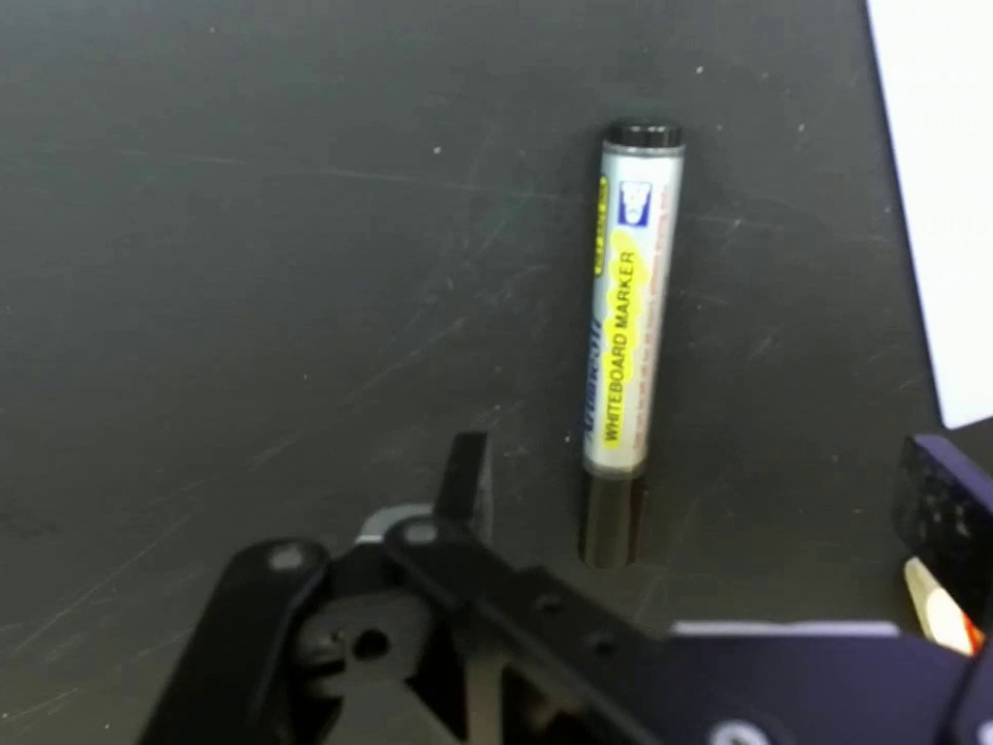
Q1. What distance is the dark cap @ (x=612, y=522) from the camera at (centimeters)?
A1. 22.3 centimeters

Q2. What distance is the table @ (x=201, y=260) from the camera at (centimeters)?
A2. 19.6 centimeters

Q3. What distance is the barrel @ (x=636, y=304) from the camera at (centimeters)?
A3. 18.6 centimeters

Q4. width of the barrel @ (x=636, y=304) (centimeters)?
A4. 1.8 centimeters

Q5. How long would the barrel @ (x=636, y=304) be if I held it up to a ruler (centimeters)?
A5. 9.5 centimeters

